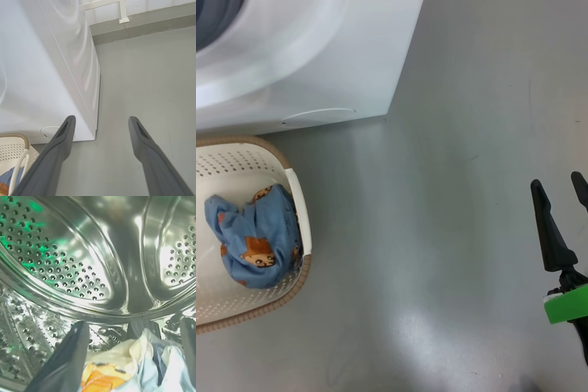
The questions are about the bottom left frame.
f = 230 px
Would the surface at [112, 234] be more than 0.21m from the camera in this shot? Yes
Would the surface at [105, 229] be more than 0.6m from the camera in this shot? No
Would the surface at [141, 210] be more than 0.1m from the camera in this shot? Yes
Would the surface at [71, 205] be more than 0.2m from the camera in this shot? Yes
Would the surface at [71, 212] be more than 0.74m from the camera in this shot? No
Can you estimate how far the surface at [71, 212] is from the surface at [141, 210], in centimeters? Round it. Measured in 3D, the distance from the surface at [141, 210] to the surface at [71, 212] is 10cm.
